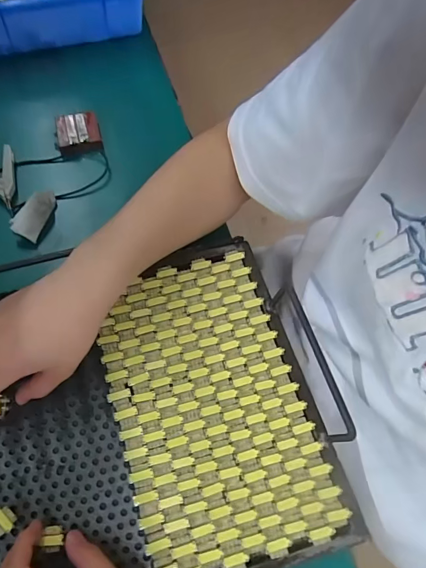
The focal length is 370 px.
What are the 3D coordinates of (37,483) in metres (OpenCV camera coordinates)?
(-0.143, 0.164, 0.271)

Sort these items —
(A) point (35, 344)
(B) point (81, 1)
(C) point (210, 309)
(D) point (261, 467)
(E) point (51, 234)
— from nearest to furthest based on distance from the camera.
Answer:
(A) point (35, 344) → (D) point (261, 467) → (C) point (210, 309) → (E) point (51, 234) → (B) point (81, 1)

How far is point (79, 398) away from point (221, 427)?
12.6cm

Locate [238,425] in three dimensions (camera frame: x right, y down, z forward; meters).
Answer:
(0.020, 0.119, 0.306)

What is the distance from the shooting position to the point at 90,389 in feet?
1.030

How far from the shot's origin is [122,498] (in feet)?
0.912

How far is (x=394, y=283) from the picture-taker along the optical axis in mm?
274

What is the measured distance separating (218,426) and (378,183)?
214 millimetres

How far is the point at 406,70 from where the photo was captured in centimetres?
22.9

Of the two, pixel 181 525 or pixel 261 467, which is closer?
pixel 181 525

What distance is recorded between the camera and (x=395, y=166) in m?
0.262

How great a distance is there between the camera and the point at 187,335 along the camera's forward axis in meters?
0.335

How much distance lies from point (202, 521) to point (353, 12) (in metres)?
0.355

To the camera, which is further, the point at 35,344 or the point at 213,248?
the point at 213,248

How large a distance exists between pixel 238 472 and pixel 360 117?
261mm

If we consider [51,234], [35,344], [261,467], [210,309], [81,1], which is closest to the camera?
[35,344]

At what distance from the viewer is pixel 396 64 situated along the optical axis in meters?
0.230

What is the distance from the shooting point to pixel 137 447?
28.5 centimetres

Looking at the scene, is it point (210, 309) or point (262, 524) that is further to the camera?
point (210, 309)

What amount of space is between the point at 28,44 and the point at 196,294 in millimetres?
419

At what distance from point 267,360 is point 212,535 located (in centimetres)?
14.6

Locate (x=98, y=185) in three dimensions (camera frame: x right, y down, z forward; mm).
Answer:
(-133, -110, 425)

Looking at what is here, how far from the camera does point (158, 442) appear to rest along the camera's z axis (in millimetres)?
289
